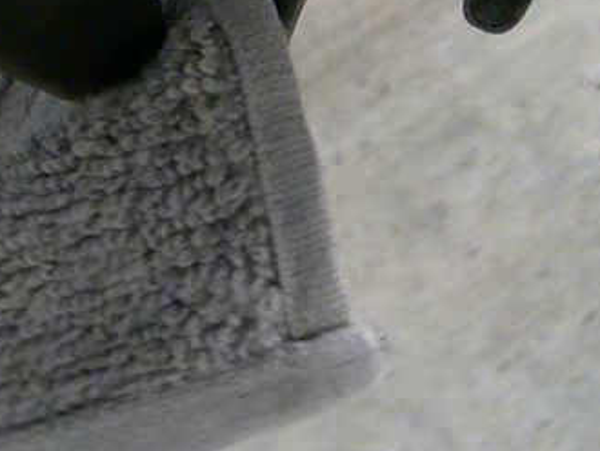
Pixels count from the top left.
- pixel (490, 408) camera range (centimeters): 60
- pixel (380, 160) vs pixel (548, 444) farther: pixel (380, 160)
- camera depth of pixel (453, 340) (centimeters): 62
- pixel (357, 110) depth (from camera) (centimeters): 69
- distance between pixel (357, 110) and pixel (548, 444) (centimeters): 33
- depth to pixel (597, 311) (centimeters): 60
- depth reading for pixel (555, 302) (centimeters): 61
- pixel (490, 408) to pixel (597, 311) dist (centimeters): 11
